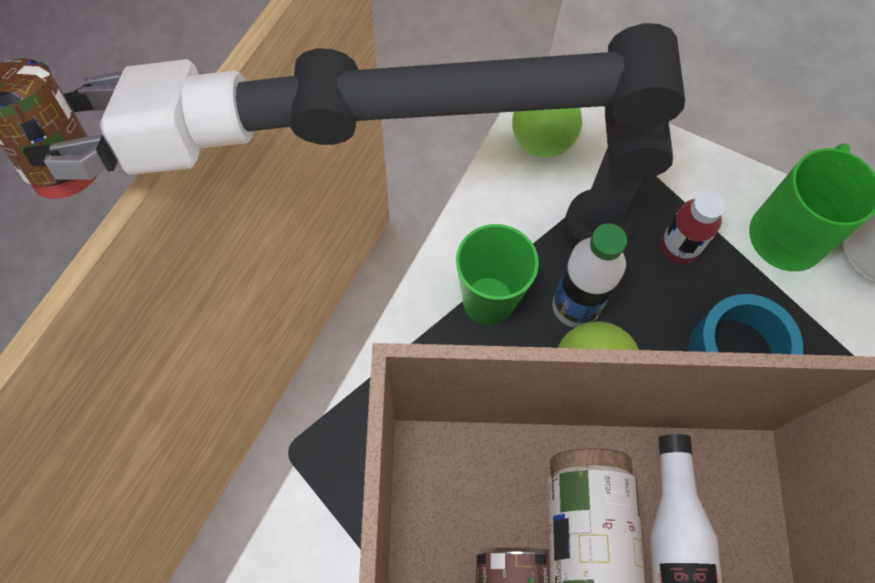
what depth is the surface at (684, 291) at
Close to 33.8 inches.
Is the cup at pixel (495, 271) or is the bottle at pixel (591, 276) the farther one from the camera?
Farther: the cup
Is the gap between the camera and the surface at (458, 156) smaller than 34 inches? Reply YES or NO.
NO.
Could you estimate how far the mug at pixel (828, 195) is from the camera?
About 33.7 inches from the camera.
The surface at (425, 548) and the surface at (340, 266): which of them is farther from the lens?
The surface at (340, 266) lies farther out.
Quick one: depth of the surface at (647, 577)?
It's 29.4 inches away.
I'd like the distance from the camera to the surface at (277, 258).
Around 44.8 inches.
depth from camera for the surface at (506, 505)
30.3 inches from the camera.
